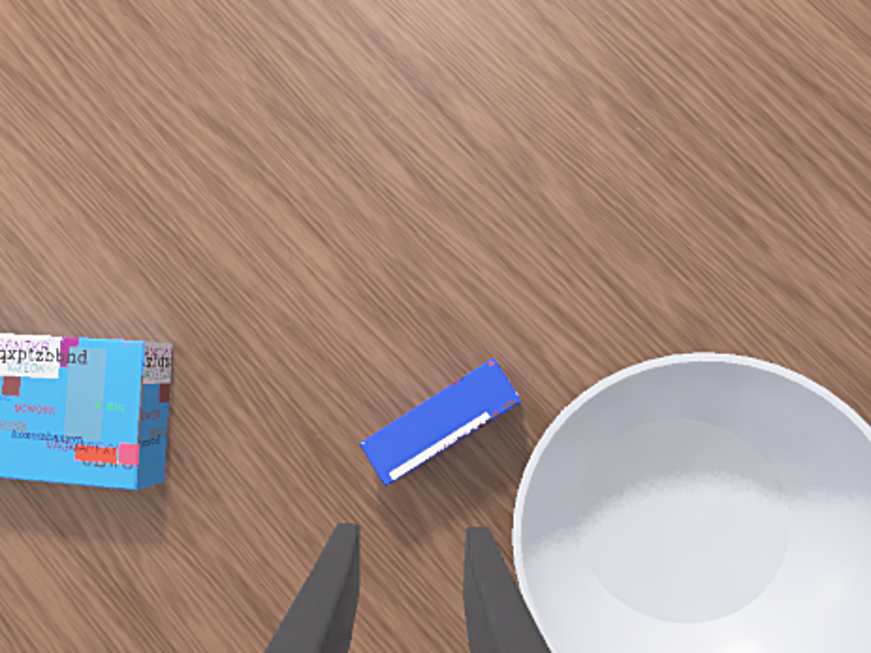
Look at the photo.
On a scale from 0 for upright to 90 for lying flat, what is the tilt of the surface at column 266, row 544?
Roughly 90 degrees.
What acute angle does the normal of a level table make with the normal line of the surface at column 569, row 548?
Roughly 35 degrees.
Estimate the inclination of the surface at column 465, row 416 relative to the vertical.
Roughly 90 degrees.
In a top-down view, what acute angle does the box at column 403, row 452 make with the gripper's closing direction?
Roughly 34 degrees.
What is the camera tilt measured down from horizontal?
Roughly 81 degrees.
